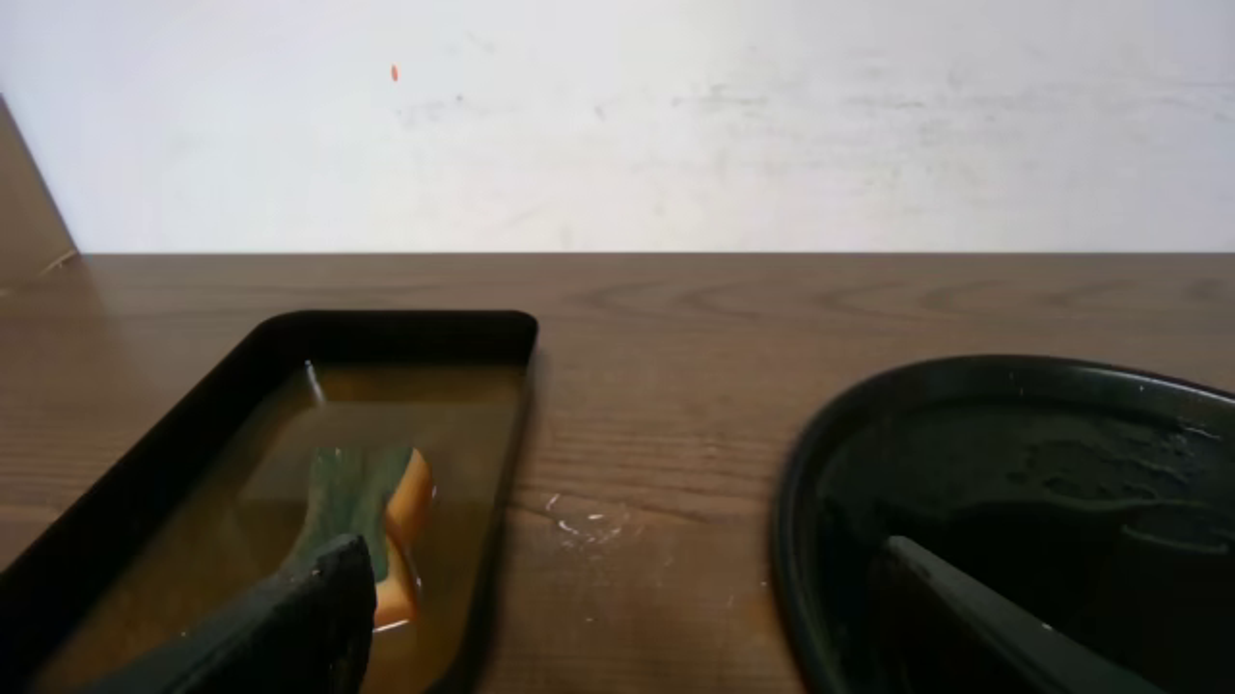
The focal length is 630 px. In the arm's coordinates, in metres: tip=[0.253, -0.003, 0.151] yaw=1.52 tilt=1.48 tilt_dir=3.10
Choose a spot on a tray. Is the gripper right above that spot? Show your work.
Tray: pixel (91, 542)
Going straight down, the gripper lands: below the picture
Error right in the picture: about -0.236 m
Error up in the picture: about 0.125 m
Picture right, in the arm's axes = (cos(yaw), sin(yaw)) = (cos(1.52), sin(1.52)) = (0.051, 0.999)
Picture up, in the arm's axes = (-sin(yaw), cos(yaw)) = (-0.999, 0.051)
Move = error right * picture right + error up * picture up = -0.236 * (0.051, 0.999) + 0.125 * (-0.999, 0.051) = (-0.137, -0.229) m
Goal = tip + move = (0.253, -0.003) + (-0.137, -0.229) = (0.116, -0.232) m
Distance to move = sqrt((-0.137)^2 + (-0.229)^2) = 0.267 m
Lined up (within 0.02 m)? 0.267 >= 0.02, so no
